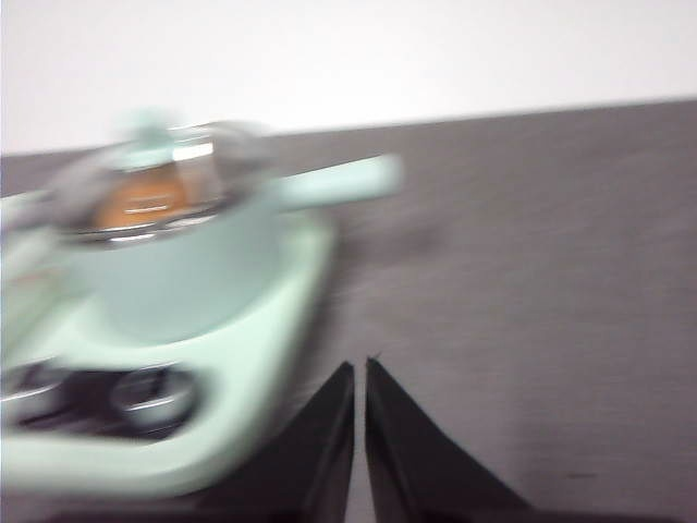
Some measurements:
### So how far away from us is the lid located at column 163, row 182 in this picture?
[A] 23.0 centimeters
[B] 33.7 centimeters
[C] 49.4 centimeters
[B]

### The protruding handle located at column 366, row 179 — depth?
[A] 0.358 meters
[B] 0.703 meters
[A]

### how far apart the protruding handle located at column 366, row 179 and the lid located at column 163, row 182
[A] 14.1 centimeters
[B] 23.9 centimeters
[A]

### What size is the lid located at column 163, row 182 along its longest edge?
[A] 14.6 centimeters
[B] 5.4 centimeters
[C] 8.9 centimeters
[A]

